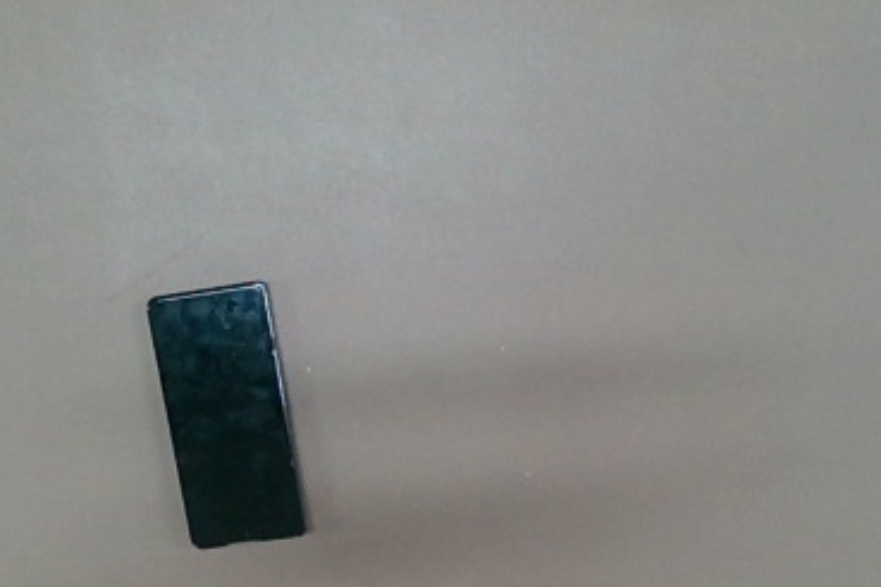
I want to know how far the phone @ (211, 332) is from the camera.
Answer:
Approx. 55.0 centimeters.
Before I go further, how long is the phone @ (211, 332)?
Answer:
Approx. 15.5 centimeters.
For my lab report, what is the width of the phone @ (211, 332)?
Answer:
Approx. 7.3 centimeters.
